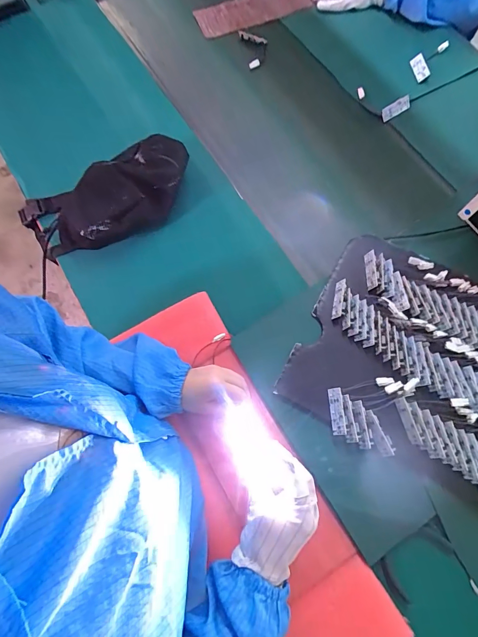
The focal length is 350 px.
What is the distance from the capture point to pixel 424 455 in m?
0.497

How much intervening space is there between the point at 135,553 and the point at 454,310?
1.765 feet

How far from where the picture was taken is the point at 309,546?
0.485 meters

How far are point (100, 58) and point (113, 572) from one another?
96.8 cm

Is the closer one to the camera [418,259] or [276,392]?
[276,392]

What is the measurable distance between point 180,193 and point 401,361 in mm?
475

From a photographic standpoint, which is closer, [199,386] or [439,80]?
[199,386]

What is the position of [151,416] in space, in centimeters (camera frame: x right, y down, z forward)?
(-11.3, 12.7, 45.5)

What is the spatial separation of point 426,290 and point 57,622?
57.9 cm

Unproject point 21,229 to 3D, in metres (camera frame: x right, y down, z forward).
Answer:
(-0.961, -0.394, 1.550)

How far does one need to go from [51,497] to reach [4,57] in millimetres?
1023

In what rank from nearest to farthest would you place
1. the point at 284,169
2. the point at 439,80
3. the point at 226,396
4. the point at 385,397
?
the point at 226,396
the point at 385,397
the point at 439,80
the point at 284,169

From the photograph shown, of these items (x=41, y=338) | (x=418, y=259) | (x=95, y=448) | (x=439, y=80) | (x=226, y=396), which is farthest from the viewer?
(x=439, y=80)

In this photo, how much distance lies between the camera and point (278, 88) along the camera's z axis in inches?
31.50

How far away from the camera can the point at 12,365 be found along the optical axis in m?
0.267

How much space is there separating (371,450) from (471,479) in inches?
5.33

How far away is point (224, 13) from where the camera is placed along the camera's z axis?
0.825 metres

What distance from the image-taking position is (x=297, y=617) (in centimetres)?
45.5

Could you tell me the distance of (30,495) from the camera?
0.214 m

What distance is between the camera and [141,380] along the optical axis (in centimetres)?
45.0

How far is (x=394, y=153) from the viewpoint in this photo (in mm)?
803

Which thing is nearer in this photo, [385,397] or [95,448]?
[95,448]

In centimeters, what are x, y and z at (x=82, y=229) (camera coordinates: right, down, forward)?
(-26.3, -14.9, 58.6)
